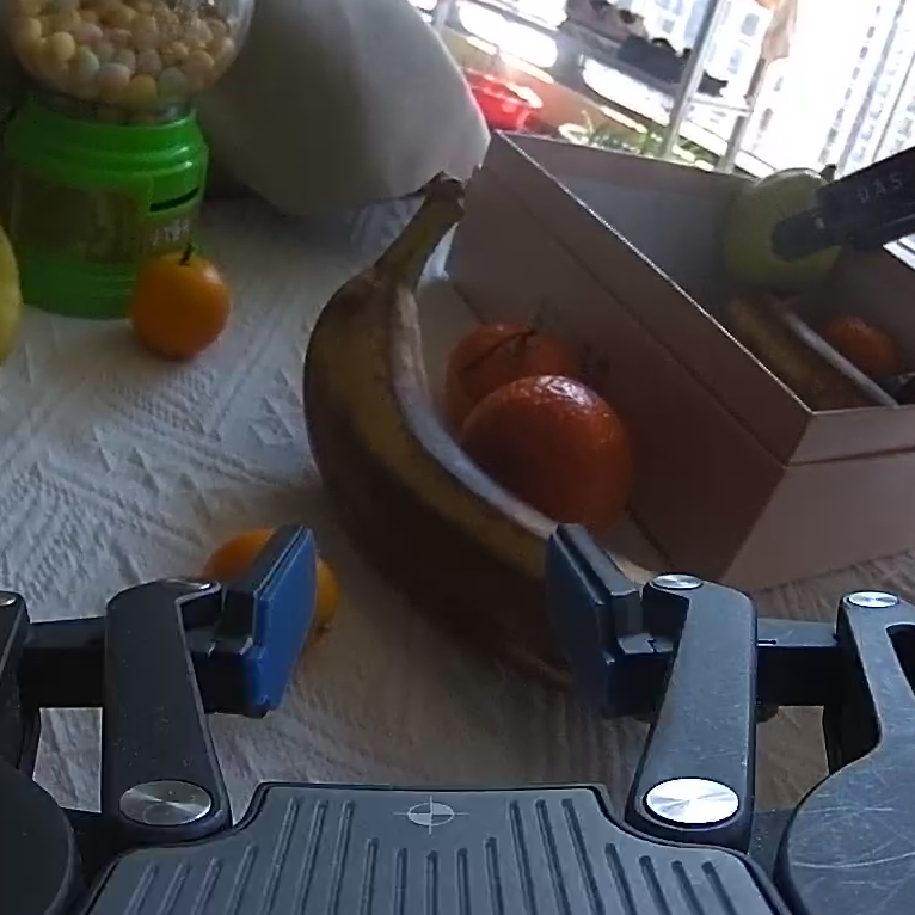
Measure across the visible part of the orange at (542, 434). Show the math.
Real span ≈ 4.8 cm
Edges: (487, 396), (629, 495)
Span in the image = √((629 - 487)² + (495 - 396)²) = 173 px
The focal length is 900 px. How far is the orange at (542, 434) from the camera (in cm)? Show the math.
Depth = focal length × real span / span in the image = 900 × 4.8 / 173 = 25.0 cm
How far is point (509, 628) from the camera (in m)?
0.191
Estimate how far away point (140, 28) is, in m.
0.268
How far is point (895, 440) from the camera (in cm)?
24.1
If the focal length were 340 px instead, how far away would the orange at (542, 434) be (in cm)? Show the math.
Depth = focal length × real span / span in the image = 340 × 4.8 / 173 = 9.4 cm
